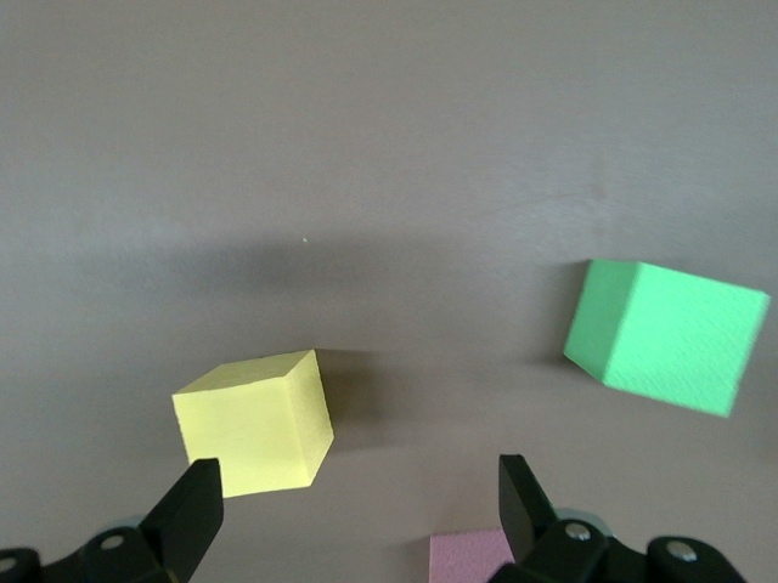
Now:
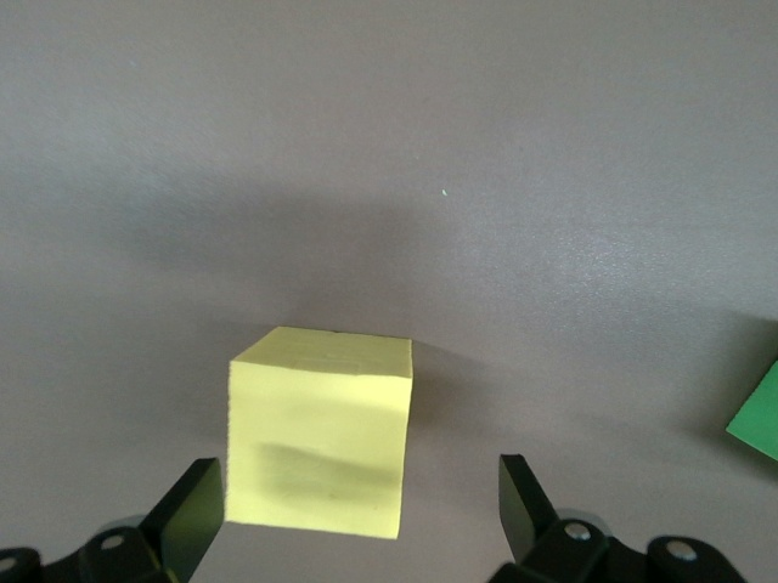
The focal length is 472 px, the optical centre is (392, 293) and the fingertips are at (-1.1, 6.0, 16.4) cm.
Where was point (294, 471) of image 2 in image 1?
[231, 458]
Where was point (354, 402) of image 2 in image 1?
[254, 402]
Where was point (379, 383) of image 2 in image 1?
[267, 385]
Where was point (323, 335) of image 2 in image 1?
[249, 362]
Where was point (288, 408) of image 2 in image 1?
[216, 417]
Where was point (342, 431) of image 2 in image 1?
[253, 423]
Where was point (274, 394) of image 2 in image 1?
[204, 410]
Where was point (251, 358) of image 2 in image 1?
[187, 390]
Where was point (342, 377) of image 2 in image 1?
[242, 387]
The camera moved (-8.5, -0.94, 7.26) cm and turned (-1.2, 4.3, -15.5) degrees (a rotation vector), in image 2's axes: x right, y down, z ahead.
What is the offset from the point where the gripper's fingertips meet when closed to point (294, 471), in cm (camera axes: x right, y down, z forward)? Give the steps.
In image 1: (231, 458)
Lens distortion: small
With the camera's turn undone = (231, 458) rotated by (1.2, -4.3, 15.5) degrees = (153, 397)
Disparity in x = 153 - 294 = -141 px
Pixels from centre = 153 - 392 = -239 px
Depth = (focal length × move right - pixels from centre × move ahead) / disparity = (472 × (-8.5) - (-239) × 7.26) / (-141) = (-4012 - (-1735.14)) / (-141) = -2276.86 / (-141) = 16.1 cm
Right of the camera = (x - centre x) × depth / focal length = (294 - 392) × 16.1 / 472 = -3.3 cm
Down from the camera = (y - centre y) × depth / focal length = (471 - 293) × 16.1 / 472 = 6.1 cm
From the fingertips = (right, down, depth) - fingertips = (-3.3, 6.1, 16.1) - (-1.1, 6.0, 16.4) = (-2.2, 0.1, -0.3) cm
Between the fingers? maybe
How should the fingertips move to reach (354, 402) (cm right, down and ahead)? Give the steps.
In image 1: (254, 402)
Lens distortion: small
With the camera's turn undone = (254, 402) rotated by (1.2, -4.3, 15.5) degrees = (192, 348)
Disparity in x = 192 - 354 = -162 px
Pixels from centre = 192 - 392 = -200 px
Depth = (focal length × move right - pixels from centre × move ahead) / disparity = (472 × (-8.5) - (-200) × 7.26) / (-162) = (-4012 - (-1452)) / (-162) = -2560 / (-162) = 15.8 cm
Right of the camera = (x - centre x) × depth / focal length = (354 - 392) × 15.8 / 472 = -1.3 cm
Down from the camera = (y - centre y) × depth / focal length = (402 - 293) × 15.8 / 472 = 3.6 cm
From the fingertips = (right, down, depth) - fingertips = (-1.3, 3.6, 15.8) - (-1.1, 6.0, 16.4) = (-0.2, -2.4, -0.6) cm
Between the fingers? no
